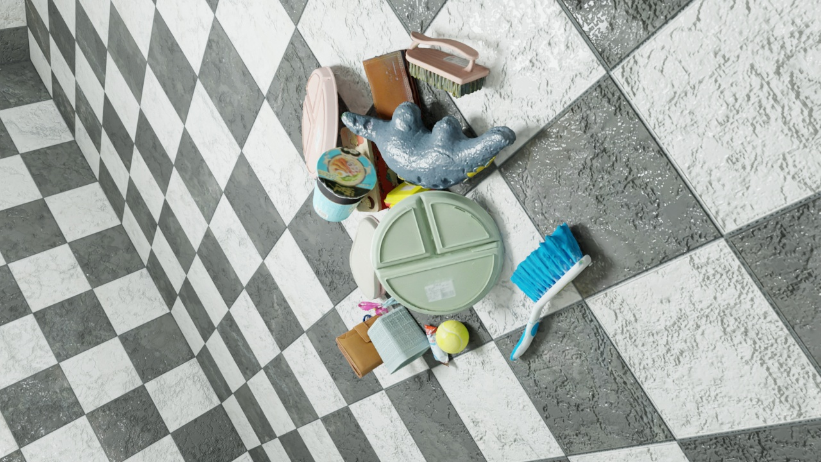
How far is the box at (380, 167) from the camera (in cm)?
114.5
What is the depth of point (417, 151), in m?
0.943
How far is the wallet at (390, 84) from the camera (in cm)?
104.6
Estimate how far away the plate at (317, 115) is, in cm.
117.8
